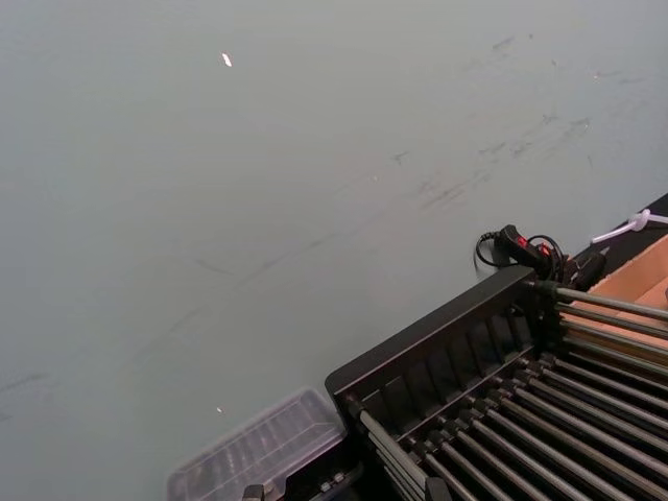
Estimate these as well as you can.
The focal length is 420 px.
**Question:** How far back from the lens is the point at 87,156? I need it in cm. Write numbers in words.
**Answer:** thirty-three centimetres

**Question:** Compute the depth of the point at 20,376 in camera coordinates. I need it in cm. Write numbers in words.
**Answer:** thirty-five centimetres

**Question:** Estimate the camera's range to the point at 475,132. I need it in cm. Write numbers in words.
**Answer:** forty-seven centimetres

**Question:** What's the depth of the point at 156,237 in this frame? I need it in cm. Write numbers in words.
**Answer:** thirty-six centimetres

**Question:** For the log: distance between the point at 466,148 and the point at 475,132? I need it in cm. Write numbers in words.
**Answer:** two centimetres

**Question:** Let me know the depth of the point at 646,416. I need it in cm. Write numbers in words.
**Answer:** thirty centimetres

